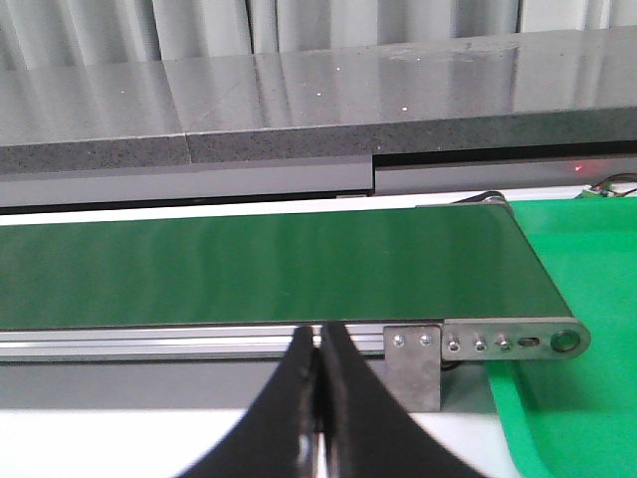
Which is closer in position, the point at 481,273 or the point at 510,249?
the point at 481,273

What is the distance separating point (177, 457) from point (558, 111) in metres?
0.50

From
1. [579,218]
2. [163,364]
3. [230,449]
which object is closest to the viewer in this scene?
[230,449]

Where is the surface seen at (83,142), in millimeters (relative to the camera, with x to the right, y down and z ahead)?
(-295, -106, 605)

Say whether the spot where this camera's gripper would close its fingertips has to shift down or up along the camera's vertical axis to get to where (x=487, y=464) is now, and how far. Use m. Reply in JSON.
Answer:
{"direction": "down", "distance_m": 0.103}

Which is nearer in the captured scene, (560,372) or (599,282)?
(560,372)

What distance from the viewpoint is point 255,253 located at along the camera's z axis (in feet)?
1.24

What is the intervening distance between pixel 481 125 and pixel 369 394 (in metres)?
0.53

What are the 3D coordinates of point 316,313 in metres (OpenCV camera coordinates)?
(-0.004, 0.053, 0.305)

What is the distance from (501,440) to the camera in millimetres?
294

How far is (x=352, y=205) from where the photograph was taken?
60.3cm

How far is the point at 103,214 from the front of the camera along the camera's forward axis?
0.64 metres

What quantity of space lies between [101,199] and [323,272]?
1.428 feet

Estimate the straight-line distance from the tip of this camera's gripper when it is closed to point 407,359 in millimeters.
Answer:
194

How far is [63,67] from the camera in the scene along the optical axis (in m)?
1.24

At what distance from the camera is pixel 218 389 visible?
350mm

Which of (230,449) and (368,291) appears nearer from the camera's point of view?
(230,449)

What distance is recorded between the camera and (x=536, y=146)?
583 millimetres

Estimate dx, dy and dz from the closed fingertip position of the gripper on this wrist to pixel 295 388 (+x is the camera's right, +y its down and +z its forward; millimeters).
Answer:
(-5, -4, -33)

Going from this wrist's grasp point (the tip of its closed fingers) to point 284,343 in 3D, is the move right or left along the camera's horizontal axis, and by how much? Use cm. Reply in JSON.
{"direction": "left", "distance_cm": 2.4}

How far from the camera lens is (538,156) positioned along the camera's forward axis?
589mm

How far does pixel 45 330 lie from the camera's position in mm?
318

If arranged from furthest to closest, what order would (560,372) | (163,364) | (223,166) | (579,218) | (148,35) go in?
1. (148,35)
2. (223,166)
3. (579,218)
4. (163,364)
5. (560,372)

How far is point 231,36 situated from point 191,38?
10.4 centimetres

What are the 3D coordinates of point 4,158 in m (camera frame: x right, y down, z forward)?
(-0.404, -0.089, 0.625)

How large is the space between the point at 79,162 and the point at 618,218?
2.017 feet

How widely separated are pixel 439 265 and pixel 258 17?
983 mm
